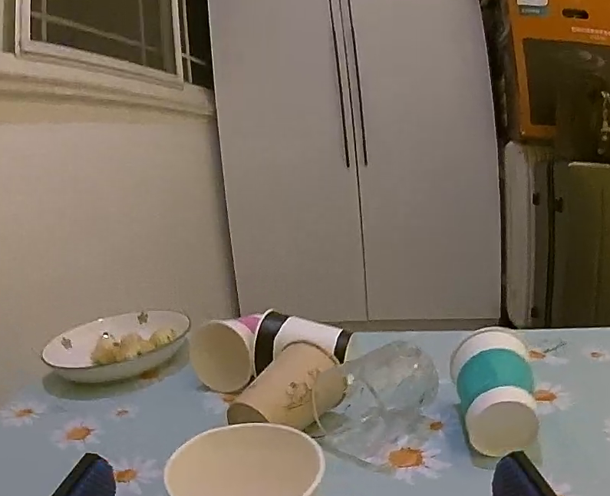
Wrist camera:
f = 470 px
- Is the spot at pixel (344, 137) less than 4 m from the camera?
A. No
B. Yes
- B. Yes
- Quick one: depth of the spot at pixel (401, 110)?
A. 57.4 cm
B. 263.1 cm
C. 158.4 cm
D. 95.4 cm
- C. 158.4 cm
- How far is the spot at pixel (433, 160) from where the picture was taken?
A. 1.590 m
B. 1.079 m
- A. 1.590 m
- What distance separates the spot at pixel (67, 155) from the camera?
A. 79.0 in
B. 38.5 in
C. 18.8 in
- B. 38.5 in
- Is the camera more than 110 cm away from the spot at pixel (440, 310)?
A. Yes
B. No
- A. Yes
